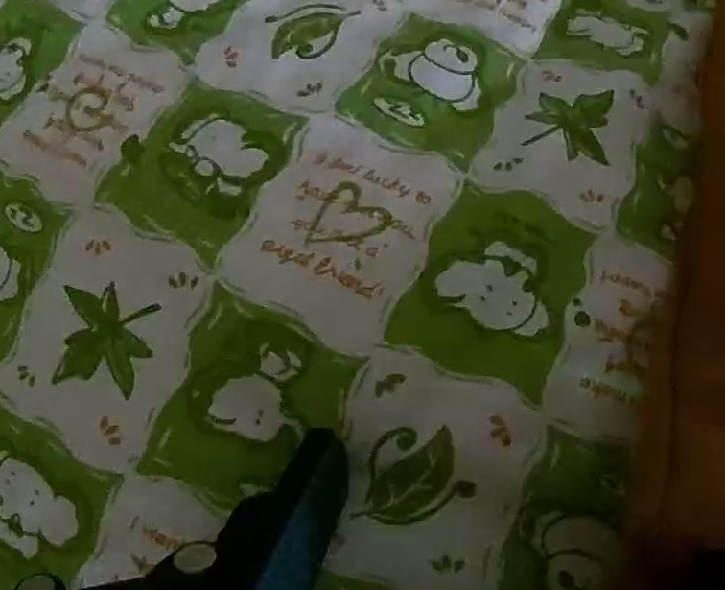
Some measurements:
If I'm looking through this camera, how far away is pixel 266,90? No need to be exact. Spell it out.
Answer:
one hundred forty-four millimetres
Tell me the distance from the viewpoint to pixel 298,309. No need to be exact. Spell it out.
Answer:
one hundred twenty-five millimetres
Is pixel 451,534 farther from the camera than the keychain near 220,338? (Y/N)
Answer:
not in the image
